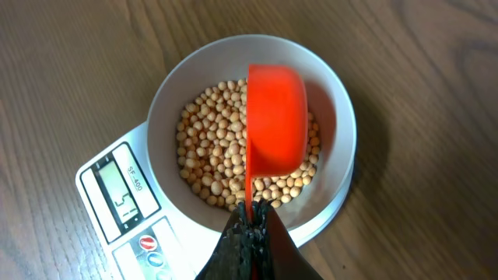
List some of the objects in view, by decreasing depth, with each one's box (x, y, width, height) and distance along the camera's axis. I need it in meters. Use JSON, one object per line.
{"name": "white digital kitchen scale", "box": [75, 122, 277, 158], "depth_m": 0.201}
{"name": "beige soybean", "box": [233, 165, 12, 10], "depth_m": 0.174}
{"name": "beige soybean", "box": [254, 179, 11, 12], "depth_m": 0.168}
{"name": "white bowl", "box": [147, 35, 209, 197], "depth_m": 0.167}
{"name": "beige soybean", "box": [289, 187, 12, 11], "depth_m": 0.167}
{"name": "beige soybean", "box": [225, 194, 11, 11], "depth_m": 0.164}
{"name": "beige soybean", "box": [198, 187, 12, 13], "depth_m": 0.164}
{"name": "beige soybean", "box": [211, 181, 12, 15], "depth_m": 0.164}
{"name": "beige soybean", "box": [206, 195, 12, 11], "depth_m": 0.162}

